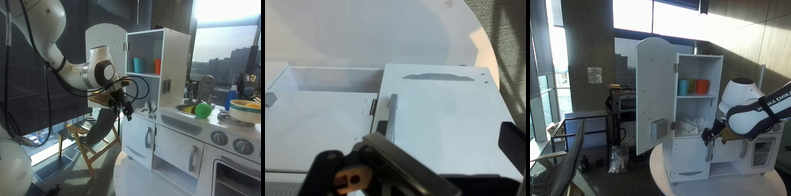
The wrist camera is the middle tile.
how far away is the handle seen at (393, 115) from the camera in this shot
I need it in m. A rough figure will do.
0.37 meters

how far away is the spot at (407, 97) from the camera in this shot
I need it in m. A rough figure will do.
0.44 meters

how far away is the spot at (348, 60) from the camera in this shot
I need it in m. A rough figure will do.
0.60 meters

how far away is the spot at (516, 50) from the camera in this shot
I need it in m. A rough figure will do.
1.23 meters

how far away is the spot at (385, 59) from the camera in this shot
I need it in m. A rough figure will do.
0.59 meters

